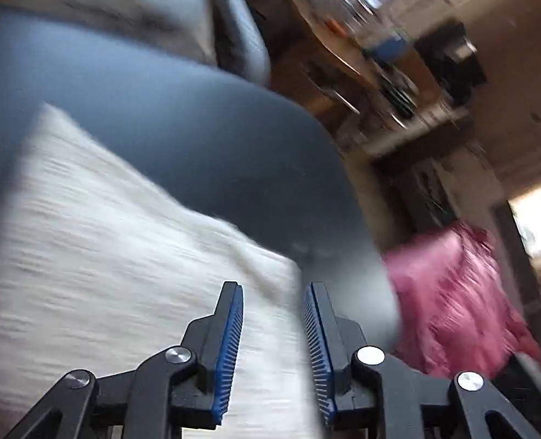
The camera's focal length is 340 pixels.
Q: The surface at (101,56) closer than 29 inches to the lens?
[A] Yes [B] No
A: [A] Yes
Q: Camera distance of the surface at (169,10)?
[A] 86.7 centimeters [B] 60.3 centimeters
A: [B] 60.3 centimeters
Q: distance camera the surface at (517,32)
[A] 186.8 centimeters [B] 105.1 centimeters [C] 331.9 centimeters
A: [A] 186.8 centimeters
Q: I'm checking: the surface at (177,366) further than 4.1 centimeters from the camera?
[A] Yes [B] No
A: [A] Yes
